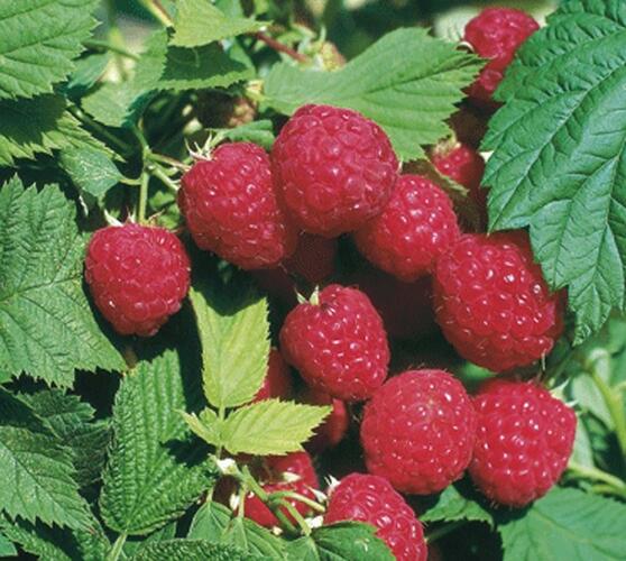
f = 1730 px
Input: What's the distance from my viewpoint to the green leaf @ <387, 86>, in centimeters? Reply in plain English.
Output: The green leaf @ <387, 86> is at a depth of 30.9 cm.
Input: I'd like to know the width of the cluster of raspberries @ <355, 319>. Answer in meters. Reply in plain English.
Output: The estimated width of the cluster of raspberries @ <355, 319> is 0.078 m.
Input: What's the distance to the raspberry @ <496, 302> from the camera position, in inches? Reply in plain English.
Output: From the viewpoint of this photo, the raspberry @ <496, 302> is 11.3 in away.
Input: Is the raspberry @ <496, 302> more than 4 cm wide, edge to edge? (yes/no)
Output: No
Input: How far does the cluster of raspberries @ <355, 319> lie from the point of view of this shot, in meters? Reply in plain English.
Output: From the viewpoint of this photo, the cluster of raspberries @ <355, 319> is 0.285 m away.
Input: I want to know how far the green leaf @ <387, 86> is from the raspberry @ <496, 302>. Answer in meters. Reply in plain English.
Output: A straight line from the green leaf @ <387, 86> to the raspberry @ <496, 302> would be 0.047 m long.
